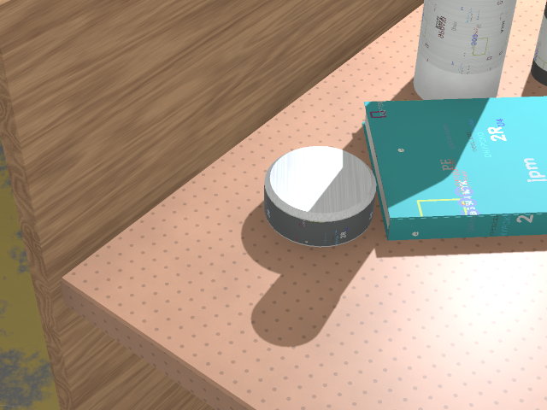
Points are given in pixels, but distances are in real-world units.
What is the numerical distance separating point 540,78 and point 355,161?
23.9cm

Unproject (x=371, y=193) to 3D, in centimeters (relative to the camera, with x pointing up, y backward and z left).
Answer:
(0.9, -74.9, -7.3)

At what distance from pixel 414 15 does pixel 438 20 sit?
165mm

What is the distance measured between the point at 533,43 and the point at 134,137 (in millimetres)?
434

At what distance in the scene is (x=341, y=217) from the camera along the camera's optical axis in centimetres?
73.2

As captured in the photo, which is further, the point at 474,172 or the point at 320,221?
the point at 474,172

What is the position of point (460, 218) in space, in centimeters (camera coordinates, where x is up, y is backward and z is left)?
(-1.0, -74.9, -14.0)

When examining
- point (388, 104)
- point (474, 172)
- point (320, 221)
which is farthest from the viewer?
point (388, 104)

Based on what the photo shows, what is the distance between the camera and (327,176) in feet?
2.49

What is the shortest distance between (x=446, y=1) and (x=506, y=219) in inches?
7.49

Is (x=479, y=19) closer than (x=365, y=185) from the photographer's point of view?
No

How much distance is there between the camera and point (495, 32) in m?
0.83

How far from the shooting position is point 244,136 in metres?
0.84

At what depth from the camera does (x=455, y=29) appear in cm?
82.5

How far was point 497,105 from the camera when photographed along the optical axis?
2.784 feet

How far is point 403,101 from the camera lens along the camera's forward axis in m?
0.85

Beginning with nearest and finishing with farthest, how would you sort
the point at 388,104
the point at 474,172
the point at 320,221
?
the point at 320,221, the point at 474,172, the point at 388,104

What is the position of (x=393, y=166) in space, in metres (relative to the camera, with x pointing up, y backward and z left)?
(0.030, -0.788, -0.094)

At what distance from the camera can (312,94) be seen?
0.90 meters

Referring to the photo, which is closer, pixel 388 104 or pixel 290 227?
pixel 290 227

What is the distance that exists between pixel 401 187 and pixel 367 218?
3.9 cm

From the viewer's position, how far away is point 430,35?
0.85 metres

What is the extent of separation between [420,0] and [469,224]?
331 mm
